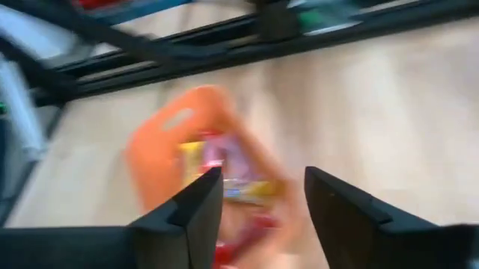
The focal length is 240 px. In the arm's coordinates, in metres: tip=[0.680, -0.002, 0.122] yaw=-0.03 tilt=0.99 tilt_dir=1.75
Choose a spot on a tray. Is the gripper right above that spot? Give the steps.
Tray: pixel (150, 149)
Going straight down, the gripper lands at: (299, 231)
Error right in the picture ≈ -0.125 m
Error up in the picture ≈ 0.072 m
Picture right, in the arm's axes = (cos(yaw), sin(yaw)) = (cos(-0.03), sin(-0.03)) = (1.000, -0.030)
Picture up, in the arm's axes = (-sin(yaw), cos(yaw)) = (0.030, 1.000)
Move = error right × picture right + error up × picture up = -0.125 × (1.000, -0.030) + 0.072 × (0.030, 1.000) = (-0.123, 0.076) m
Goal = tip + move = (0.680, -0.002) + (-0.123, 0.076) = (0.557, 0.074) m
Length of the move = √((-0.123)² + 0.076²) = 0.145 m
Lined up (within 0.02 m)? 0.145 ≥ 0.02, so no
